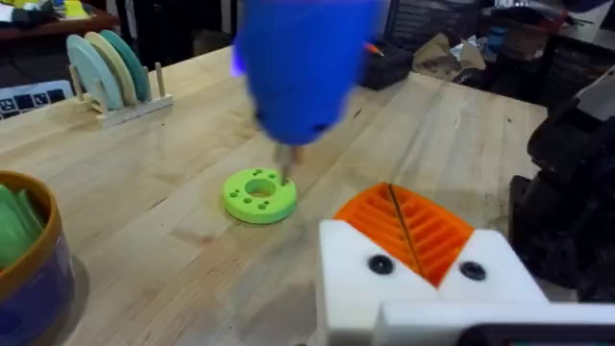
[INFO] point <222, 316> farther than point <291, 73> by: 19 centimetres
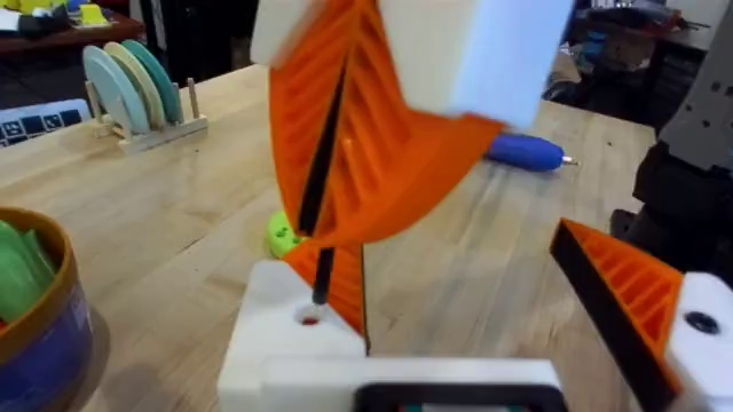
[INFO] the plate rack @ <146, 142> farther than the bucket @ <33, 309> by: 33 centimetres
